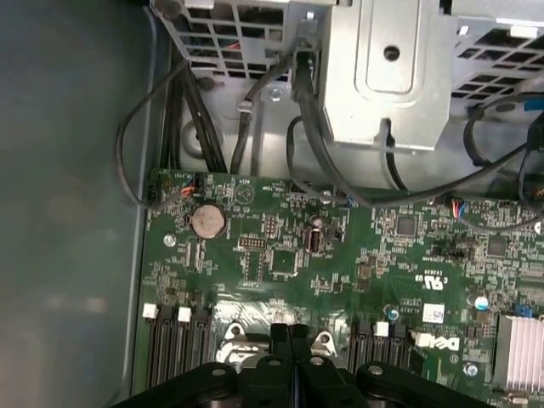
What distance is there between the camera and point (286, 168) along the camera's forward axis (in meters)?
0.224

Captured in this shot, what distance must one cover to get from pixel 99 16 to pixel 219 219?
11.7 cm

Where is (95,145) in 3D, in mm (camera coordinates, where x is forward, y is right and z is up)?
(151, -79, 28)

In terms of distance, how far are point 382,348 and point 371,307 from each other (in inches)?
0.99

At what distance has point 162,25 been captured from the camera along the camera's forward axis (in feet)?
0.672

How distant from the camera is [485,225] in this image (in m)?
0.209

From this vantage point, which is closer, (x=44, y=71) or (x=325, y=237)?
(x=44, y=71)

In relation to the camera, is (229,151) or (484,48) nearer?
(484,48)

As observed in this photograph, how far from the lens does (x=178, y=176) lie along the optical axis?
0.211 meters

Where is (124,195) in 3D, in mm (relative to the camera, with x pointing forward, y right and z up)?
(186, -80, 7)

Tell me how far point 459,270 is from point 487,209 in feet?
0.138

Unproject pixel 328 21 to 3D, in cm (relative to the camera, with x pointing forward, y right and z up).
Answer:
(13.1, 2.3, 7.3)

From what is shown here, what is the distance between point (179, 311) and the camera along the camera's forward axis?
7.59 inches

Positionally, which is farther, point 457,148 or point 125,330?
point 457,148

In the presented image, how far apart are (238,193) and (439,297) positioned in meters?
0.141

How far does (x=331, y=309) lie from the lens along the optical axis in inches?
8.26

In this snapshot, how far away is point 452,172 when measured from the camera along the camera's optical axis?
222mm

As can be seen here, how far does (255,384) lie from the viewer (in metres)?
0.097

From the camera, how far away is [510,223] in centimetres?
20.9

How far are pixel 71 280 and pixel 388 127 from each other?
144 millimetres

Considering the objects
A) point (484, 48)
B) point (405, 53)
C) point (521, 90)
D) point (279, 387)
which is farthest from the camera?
point (521, 90)

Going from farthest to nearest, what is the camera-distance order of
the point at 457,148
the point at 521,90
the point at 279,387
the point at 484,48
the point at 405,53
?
1. the point at 457,148
2. the point at 521,90
3. the point at 484,48
4. the point at 405,53
5. the point at 279,387

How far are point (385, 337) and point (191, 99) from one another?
189 mm
